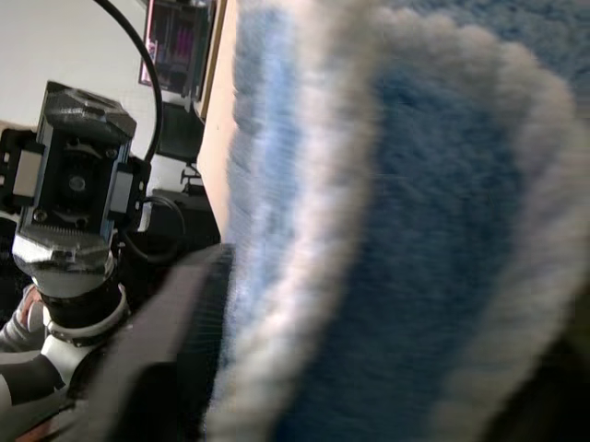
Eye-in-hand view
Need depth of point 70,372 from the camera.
Around 29.1 centimeters.

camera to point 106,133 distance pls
Point 106,133 sits about 16.6 centimeters away.

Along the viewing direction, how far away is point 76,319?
The depth is 29.2 centimeters.

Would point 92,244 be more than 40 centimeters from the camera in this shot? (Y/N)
N

